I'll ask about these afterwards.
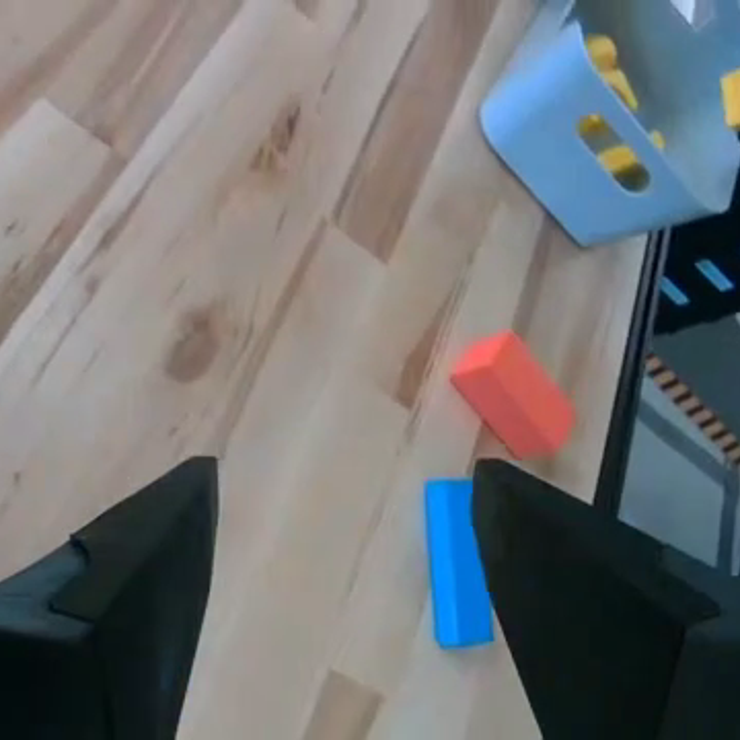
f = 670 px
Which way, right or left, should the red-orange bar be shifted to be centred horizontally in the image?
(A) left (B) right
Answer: A
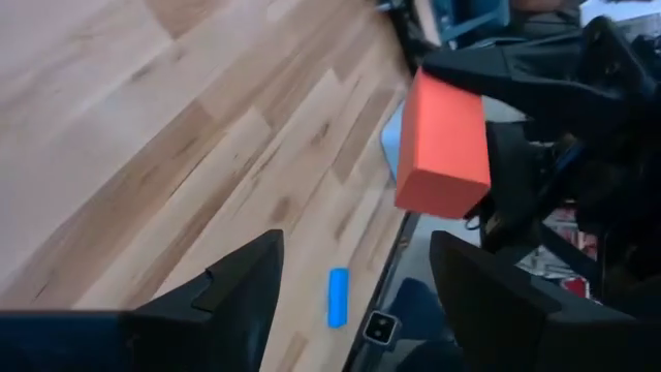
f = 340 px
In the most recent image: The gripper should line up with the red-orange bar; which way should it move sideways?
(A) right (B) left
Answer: A
